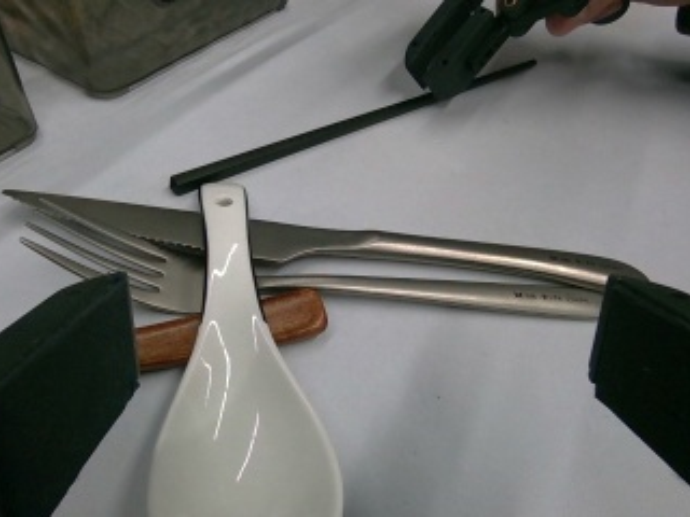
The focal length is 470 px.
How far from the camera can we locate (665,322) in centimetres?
7.0

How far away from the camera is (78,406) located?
66mm

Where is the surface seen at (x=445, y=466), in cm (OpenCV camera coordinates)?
(2.7, 5.7, 12.9)

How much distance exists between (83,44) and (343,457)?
0.609 feet

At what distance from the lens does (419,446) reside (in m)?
0.131

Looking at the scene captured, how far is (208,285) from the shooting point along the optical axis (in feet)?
0.448

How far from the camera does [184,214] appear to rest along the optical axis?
0.160 metres

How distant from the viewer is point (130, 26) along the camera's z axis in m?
0.193

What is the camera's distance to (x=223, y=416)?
4.53 inches

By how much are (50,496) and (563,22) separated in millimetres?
264

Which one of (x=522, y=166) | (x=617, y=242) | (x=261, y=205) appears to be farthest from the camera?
(x=522, y=166)

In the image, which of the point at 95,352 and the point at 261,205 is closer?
the point at 95,352

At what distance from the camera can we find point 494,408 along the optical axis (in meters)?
0.143

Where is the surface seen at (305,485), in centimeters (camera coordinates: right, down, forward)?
(-0.9, 5.1, 10.4)

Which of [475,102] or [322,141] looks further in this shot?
[475,102]

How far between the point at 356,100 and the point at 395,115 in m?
0.022

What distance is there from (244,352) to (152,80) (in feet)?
0.515

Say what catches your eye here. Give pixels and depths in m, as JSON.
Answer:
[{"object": "wooden handle", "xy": [285, 317], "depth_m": 0.142}, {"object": "knife", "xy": [350, 246], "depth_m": 0.167}, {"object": "white spoon", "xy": [236, 397], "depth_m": 0.119}]
